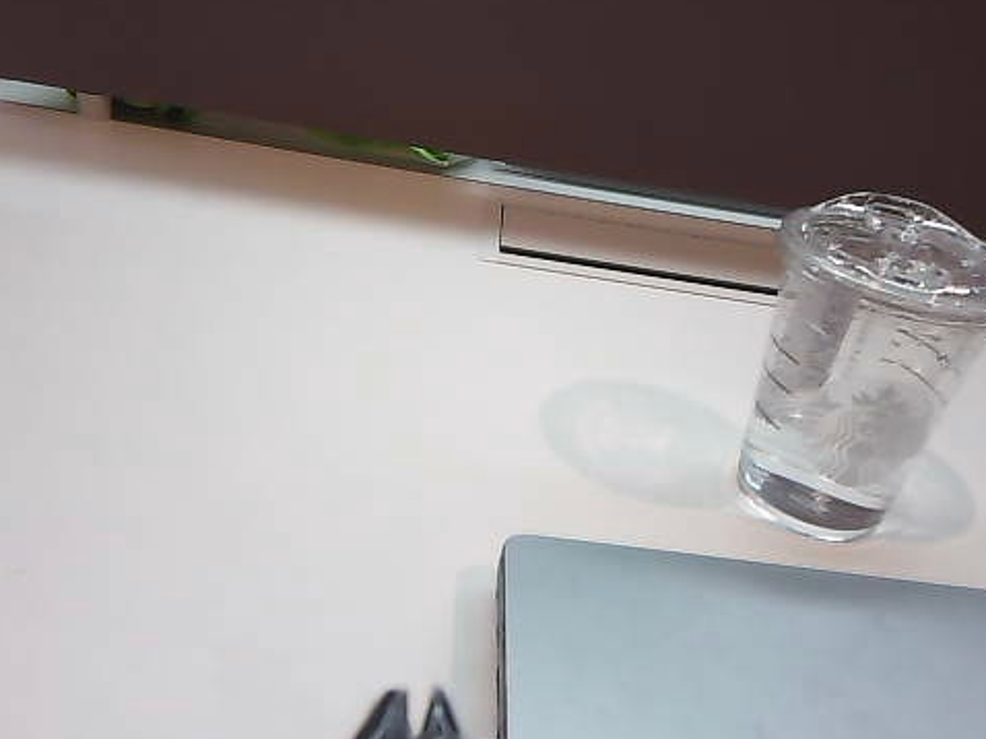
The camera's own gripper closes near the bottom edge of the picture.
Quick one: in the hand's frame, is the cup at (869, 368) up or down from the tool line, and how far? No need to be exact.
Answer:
10 cm down.
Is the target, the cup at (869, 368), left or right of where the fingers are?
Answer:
Right.
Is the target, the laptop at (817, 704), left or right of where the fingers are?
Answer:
Right.
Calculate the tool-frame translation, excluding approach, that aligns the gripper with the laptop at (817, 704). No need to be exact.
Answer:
10 cm to the right, 16 cm down.
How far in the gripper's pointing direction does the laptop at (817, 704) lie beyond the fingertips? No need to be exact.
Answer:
14 cm.
